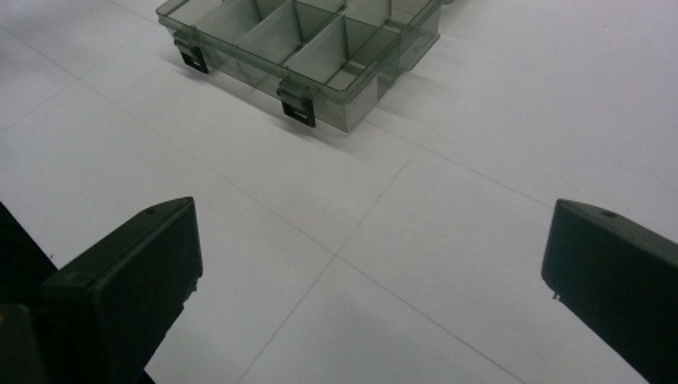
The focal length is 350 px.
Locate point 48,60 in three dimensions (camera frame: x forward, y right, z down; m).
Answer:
(0.340, -0.285, -0.129)

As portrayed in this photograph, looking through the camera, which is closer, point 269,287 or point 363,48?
point 269,287

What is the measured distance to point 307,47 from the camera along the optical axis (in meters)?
0.232

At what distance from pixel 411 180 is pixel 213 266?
0.133 metres

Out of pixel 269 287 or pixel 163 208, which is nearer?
pixel 163 208

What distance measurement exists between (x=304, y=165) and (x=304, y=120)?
0.108ft

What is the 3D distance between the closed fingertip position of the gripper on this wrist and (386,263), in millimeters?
92

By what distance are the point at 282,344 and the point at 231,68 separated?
208mm

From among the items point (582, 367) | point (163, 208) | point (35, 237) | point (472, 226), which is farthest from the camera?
point (35, 237)

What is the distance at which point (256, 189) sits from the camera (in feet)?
0.763

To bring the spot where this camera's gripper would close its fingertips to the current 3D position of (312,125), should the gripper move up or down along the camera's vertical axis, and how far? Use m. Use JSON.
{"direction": "up", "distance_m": 0.052}

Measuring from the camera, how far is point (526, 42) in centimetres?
27.0

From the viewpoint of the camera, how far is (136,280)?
0.208ft

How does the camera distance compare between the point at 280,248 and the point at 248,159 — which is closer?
the point at 280,248

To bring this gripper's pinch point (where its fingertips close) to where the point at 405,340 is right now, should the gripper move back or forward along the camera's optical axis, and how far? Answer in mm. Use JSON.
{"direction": "forward", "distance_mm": 63}

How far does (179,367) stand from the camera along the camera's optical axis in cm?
18.2

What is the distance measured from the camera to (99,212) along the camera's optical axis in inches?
9.44

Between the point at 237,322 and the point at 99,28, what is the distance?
35.2cm

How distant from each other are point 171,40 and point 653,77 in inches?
15.50

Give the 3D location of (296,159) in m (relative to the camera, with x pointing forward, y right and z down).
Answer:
(0.241, -0.029, -0.022)

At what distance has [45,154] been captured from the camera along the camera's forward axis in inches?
10.82

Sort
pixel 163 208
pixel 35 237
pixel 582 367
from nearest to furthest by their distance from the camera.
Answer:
pixel 163 208 → pixel 582 367 → pixel 35 237

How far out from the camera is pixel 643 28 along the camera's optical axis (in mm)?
262

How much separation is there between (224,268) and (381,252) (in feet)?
0.306

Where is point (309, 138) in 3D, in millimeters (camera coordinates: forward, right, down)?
(248, -21, -38)

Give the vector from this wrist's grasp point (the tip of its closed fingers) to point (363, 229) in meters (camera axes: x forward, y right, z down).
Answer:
(0.096, 0.006, 0.016)

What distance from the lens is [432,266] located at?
0.192 meters
